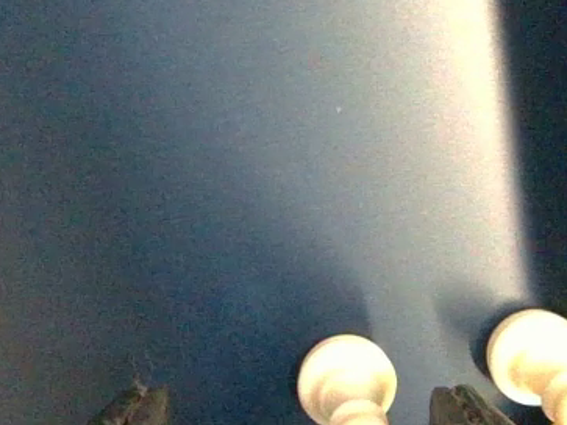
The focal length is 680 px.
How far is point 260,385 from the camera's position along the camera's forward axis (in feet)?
0.373

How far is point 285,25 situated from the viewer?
10.0 centimetres

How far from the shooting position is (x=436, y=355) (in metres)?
0.113

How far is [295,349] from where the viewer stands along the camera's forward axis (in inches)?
4.42

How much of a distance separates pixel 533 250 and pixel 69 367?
7.8 cm

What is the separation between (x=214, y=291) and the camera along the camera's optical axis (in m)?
0.109

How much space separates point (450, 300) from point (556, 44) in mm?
44

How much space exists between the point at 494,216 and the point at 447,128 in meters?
0.016

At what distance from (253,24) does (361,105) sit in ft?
0.067

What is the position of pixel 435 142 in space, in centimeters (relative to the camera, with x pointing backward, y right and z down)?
(-10.5, 2.4, -1.1)

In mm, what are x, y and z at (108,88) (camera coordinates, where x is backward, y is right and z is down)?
(-101, -26, -19)

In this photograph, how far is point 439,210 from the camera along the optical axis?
0.353ft

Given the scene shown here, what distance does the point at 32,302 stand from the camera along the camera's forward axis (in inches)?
4.28

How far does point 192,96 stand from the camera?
0.102 meters

